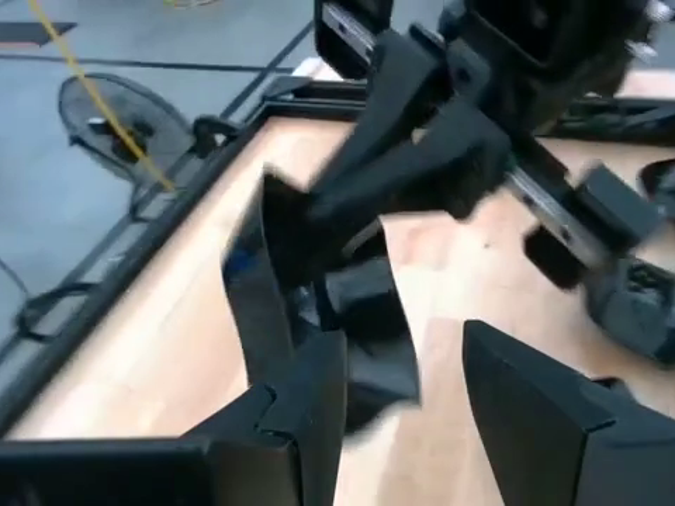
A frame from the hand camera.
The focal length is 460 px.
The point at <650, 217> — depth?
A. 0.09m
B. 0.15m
B. 0.15m
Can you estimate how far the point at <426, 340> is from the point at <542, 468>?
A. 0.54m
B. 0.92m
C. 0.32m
C. 0.32m
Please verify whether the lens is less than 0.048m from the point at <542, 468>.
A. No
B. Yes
A. No
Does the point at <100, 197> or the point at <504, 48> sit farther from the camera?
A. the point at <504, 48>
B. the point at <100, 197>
B. the point at <100, 197>
